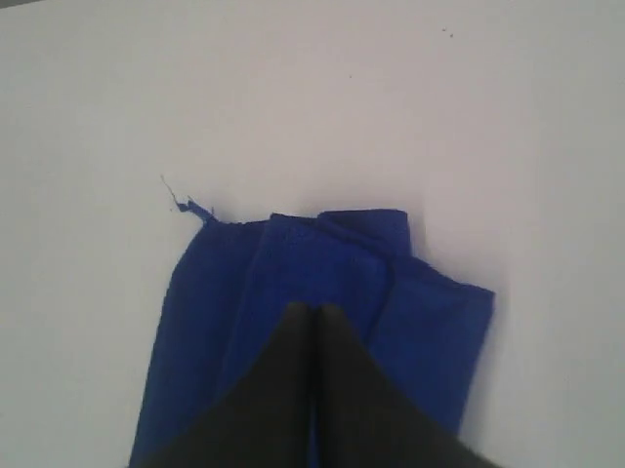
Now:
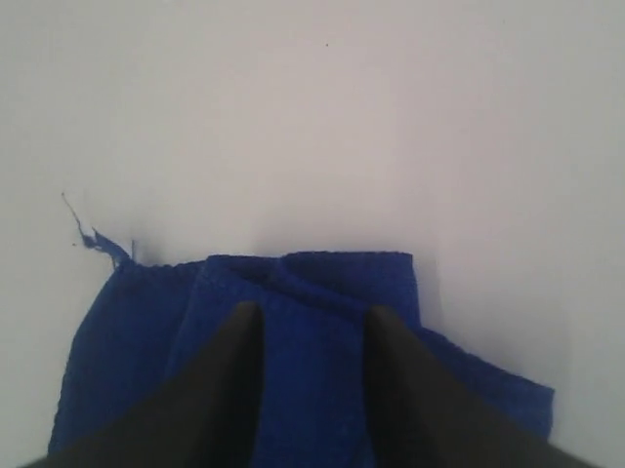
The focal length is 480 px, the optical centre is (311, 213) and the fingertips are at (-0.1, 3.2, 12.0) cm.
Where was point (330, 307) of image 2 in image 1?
[353, 239]
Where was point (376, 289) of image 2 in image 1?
[382, 230]
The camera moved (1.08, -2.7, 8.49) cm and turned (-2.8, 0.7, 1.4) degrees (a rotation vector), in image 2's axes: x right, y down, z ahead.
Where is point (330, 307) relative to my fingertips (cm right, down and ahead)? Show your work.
Same point in image 1: (353, 239)
Lens distortion: small
Without the rotation = (353, 239) rotated by (2.8, -0.7, -1.4) degrees = (347, 215)
Parallax in y = 215 - 307 = -92 px
Pixels from centre = 215 - 213 = 2 px
Depth = (focal length · move down - pixels from centre · move ahead) / parallax = (480 · (-2.7) - 2 · 8.49) / (-92) = (-1296 - 16.98) / (-92) = -1312.98 / (-92) = 14.3 cm
Right of the camera = (x - centre x) · depth / focal length = (330 - 311) · 14.3 / 480 = 0.6 cm
Down from the camera = (y - centre y) · depth / focal length = (307 - 213) · 14.3 / 480 = 2.8 cm
Offset = (right, down, depth) - fingertips = (0.6, 2.8, 14.3) - (-0.1, 3.2, 12.0) = (0.7, -0.4, 2.3) cm
Would the fingertips close on that exact spot? no
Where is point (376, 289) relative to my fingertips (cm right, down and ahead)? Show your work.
Same point in image 1: (382, 230)
Lens distortion: small
Without the rotation = (382, 230) rotated by (2.8, -0.7, -1.4) degrees = (376, 205)
Parallax in y = 205 - 289 = -84 px
Pixels from centre = 205 - 213 = -8 px
Depth = (focal length · move down - pixels from centre · move ahead) / parallax = (480 · (-2.7) - (-8) · 8.49) / (-84) = (-1296 - (-67.92)) / (-84) = -1228.08 / (-84) = 14.6 cm
Right of the camera = (x - centre x) · depth / focal length = (376 - 311) · 14.6 / 480 = 2.0 cm
Down from the camera = (y - centre y) · depth / focal length = (289 - 213) · 14.6 / 480 = 2.3 cm
Offset = (right, down, depth) - fingertips = (2.0, 2.3, 14.6) - (-0.1, 3.2, 12.0) = (2.1, -0.9, 2.6) cm
Would the fingertips close on that exact spot? no
